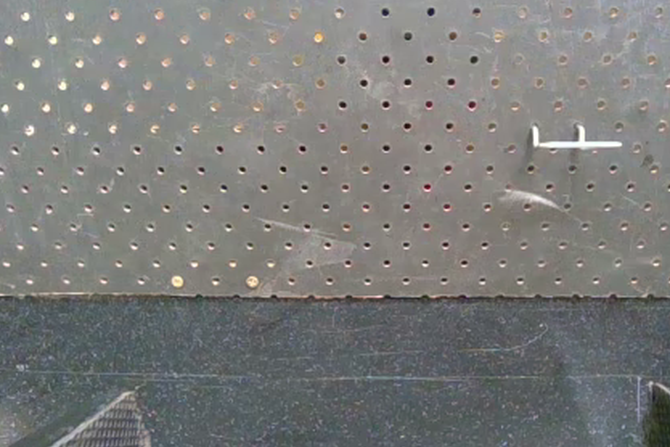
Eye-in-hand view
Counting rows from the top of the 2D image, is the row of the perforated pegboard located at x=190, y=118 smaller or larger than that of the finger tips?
smaller

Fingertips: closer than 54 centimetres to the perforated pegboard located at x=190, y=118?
yep

